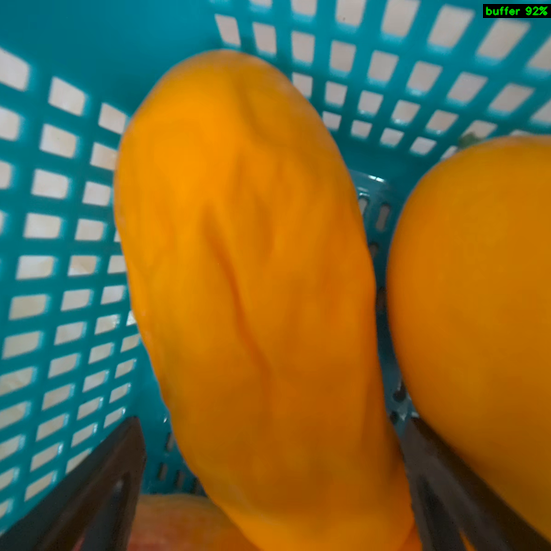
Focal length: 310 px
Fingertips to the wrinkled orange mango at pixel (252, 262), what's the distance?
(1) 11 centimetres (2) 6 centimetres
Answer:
(2)
